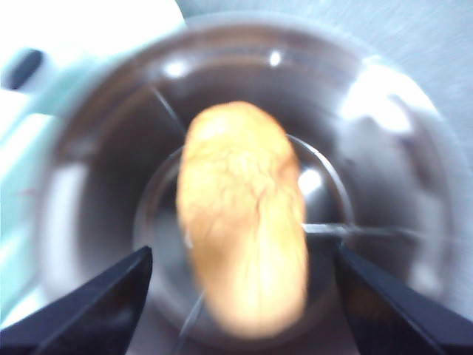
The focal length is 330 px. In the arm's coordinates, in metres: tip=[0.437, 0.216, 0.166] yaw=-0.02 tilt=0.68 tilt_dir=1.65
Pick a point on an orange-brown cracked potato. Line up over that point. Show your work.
Orange-brown cracked potato: at (243, 214)
Spot straight below the gripper: (245, 256)
Gap right in the picture ≈ 0.000 m
Gap up in the picture ≈ 0.015 m
Picture right, in the arm's axes = (cos(yaw), sin(yaw)) = (cos(-0.02), sin(-0.02)) = (1.000, -0.020)
Picture up, in the arm's axes = (-sin(yaw), cos(yaw)) = (0.020, 1.000)
Move = gap right × picture right + gap up × picture up = 0.000 × (1.000, -0.020) + 0.015 × (0.020, 1.000) = (0.000, 0.015) m
New position = tip + move = (0.437, 0.216) + (0.000, 0.015) = (0.437, 0.231) m
Distance to move = √(0.000² + 0.015²) = 0.015 m
Lined up before the move (within 0.02 m)? 0.015 < 0.02, so yes
